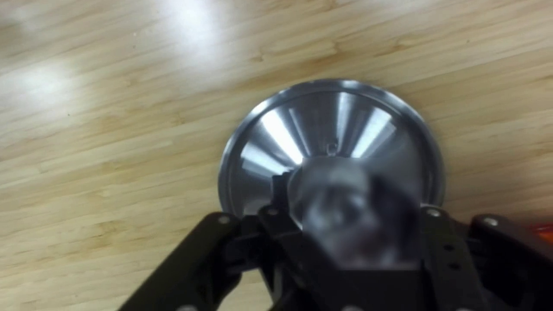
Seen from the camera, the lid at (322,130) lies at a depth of 16.4 cm.
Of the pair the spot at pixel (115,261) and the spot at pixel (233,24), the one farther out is the spot at pixel (115,261).
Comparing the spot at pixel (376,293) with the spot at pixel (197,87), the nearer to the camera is the spot at pixel (376,293).
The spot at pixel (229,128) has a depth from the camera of 18.1 cm.
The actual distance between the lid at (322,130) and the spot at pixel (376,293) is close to 9.3 cm.
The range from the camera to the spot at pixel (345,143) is 16.3 cm.
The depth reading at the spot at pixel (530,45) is 15.5 cm.
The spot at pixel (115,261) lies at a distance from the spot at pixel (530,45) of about 27.5 cm.
